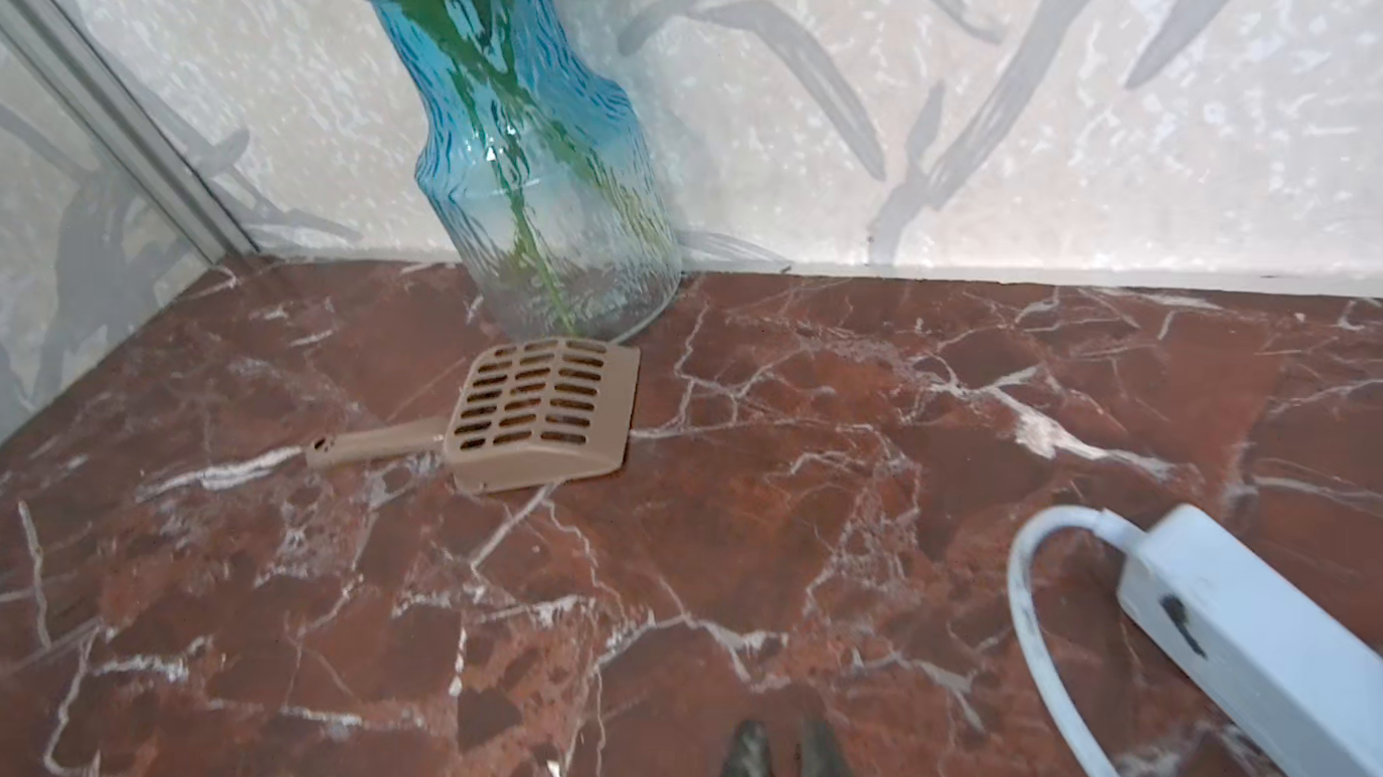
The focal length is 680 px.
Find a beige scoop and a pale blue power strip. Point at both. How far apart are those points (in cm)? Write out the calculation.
Beige scoop: pixel (536, 412), depth ≈ 35.5 cm
Pale blue power strip: pixel (1301, 696), depth ≈ 19.3 cm
Offset across the image ≈ 28.4 cm
Depth offset = 35.5 - 19.3 = 16.2 cm
Total distance = sqrt(offset across the image^2 + depth offset^2) = sqrt(28.4^2 + 16.2^2) = 32.7 cm
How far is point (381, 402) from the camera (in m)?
0.420
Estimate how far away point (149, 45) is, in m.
0.494
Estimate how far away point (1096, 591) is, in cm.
26.5
